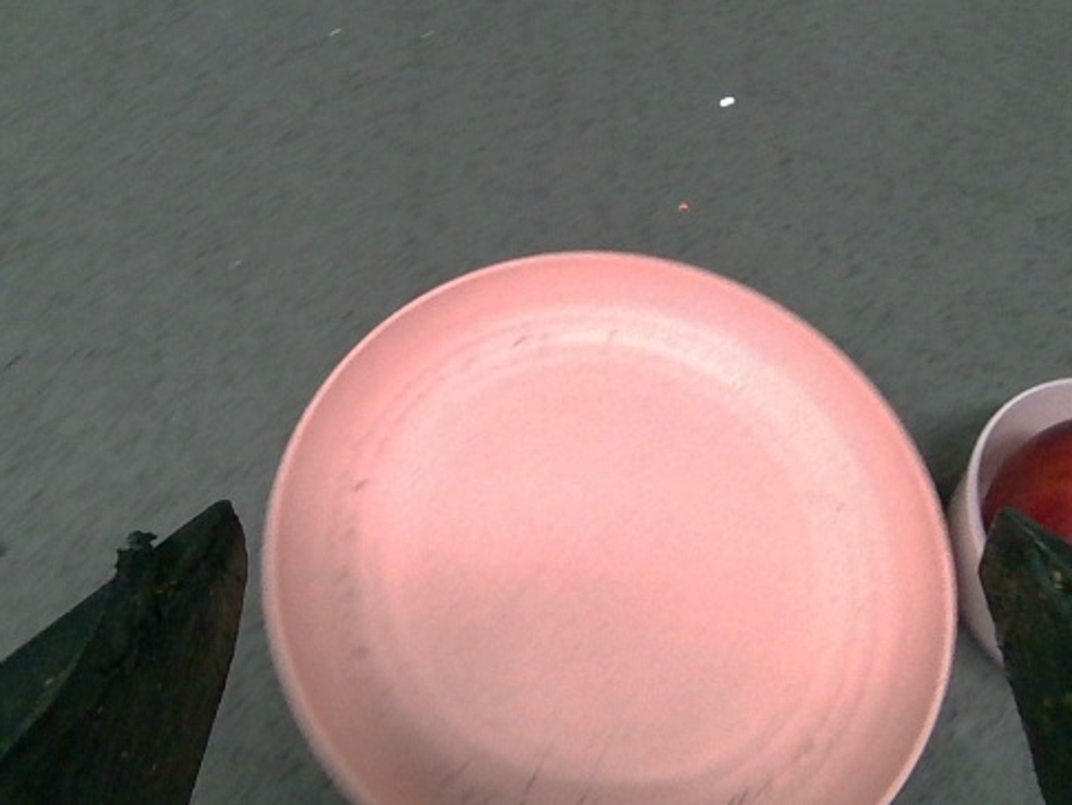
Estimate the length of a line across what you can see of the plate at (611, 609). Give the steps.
Physical size ~ 22.1 cm
Edge pixels: (264, 573), (953, 573)
Apparent size = 953 - 264 = 689 px
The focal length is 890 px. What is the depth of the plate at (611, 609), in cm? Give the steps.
Distance = focal length * physical size / apparent size = 890 * 22.1 / 689 = 28.5 cm
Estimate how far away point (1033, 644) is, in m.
0.091
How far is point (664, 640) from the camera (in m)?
0.295
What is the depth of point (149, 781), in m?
0.080
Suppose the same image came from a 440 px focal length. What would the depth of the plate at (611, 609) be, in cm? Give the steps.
Distance = focal length * physical size / apparent size = 440 * 22.1 / 689 = 14.1 cm
